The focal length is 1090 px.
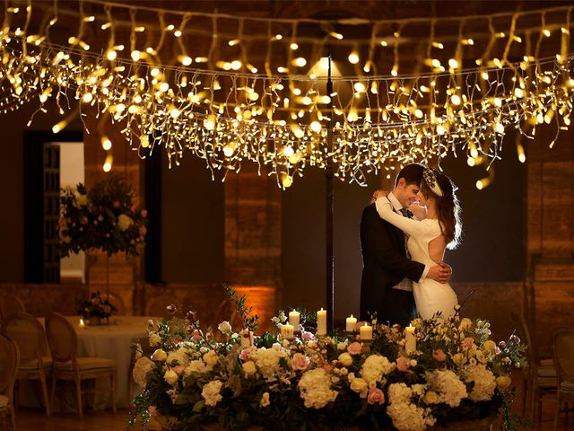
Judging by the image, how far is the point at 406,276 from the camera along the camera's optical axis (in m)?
6.20

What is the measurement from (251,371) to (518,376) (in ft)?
22.7

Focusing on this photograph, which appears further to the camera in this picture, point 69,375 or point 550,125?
point 550,125

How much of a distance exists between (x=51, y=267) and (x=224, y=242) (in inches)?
115

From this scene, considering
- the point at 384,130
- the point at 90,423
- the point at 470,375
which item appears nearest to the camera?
the point at 470,375

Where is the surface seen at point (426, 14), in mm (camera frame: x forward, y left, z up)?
(12641, -1622, 2332)

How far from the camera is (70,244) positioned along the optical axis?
9516 mm

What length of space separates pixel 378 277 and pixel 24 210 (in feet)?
29.8

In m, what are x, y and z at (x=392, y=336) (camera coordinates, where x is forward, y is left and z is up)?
(5.04, -0.49, -0.56)

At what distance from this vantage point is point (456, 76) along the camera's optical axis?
1322 centimetres

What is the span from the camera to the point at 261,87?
1280cm

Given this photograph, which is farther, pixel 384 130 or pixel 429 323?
pixel 384 130

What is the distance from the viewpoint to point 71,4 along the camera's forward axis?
12.8 m

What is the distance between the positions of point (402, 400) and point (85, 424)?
183 inches

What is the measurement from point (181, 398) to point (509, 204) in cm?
925

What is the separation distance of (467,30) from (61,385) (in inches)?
246

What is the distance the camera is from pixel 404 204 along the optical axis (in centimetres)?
631

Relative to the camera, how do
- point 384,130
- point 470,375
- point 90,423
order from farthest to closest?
point 384,130 > point 90,423 > point 470,375

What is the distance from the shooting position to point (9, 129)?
14.5 m

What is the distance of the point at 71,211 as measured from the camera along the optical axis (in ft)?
31.3

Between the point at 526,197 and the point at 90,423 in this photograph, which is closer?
the point at 90,423

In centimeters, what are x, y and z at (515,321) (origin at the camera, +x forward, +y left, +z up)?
(892, -187, -87)

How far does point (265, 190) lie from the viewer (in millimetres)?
12523
